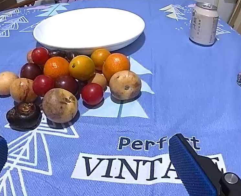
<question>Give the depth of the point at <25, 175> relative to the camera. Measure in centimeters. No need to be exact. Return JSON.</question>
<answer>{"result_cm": 19}</answer>
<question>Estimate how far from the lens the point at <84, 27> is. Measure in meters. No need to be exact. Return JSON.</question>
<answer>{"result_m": 0.49}</answer>
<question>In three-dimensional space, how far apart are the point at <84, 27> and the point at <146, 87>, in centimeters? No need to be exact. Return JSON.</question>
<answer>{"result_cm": 28}</answer>
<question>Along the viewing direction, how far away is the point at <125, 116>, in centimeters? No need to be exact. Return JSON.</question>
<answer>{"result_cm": 27}</answer>
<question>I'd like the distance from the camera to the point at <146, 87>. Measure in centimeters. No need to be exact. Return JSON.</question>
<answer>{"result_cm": 31}</answer>
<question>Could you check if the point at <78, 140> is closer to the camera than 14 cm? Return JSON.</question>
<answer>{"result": false}</answer>
